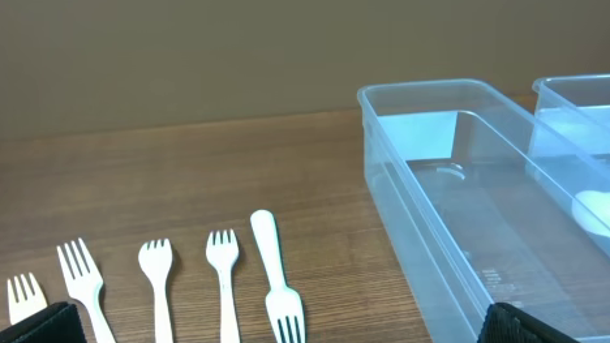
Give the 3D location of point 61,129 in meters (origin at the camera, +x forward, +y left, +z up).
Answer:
(0.598, 0.355, 0.061)

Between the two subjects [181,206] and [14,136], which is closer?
[181,206]

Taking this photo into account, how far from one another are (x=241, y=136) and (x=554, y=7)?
0.471 m

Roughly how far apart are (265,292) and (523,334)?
0.270 meters

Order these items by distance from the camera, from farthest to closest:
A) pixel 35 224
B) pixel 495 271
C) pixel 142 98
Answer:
1. pixel 142 98
2. pixel 35 224
3. pixel 495 271

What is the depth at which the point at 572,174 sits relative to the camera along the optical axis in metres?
0.354

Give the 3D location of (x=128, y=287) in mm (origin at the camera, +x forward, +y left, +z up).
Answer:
(340, 146, -96)

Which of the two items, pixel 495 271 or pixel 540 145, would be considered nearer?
pixel 495 271

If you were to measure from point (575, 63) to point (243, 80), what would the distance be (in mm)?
502

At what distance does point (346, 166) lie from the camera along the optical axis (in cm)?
49.9

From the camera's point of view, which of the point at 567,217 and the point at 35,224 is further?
the point at 35,224

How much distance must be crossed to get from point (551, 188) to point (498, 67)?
12.69 inches

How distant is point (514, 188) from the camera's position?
421 mm

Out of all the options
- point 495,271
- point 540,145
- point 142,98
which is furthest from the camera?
point 142,98

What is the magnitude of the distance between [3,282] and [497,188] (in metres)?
0.470

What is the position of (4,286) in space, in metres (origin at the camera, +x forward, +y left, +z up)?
(0.343, 0.255, -0.098)

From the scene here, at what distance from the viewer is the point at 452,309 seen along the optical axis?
239mm

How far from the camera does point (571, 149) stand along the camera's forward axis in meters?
0.347

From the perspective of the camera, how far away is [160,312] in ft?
1.034

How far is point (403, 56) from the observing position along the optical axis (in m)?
0.614

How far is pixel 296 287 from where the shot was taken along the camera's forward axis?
13.26 inches

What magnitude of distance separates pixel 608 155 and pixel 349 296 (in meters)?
0.237

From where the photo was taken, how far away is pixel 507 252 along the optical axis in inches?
14.37
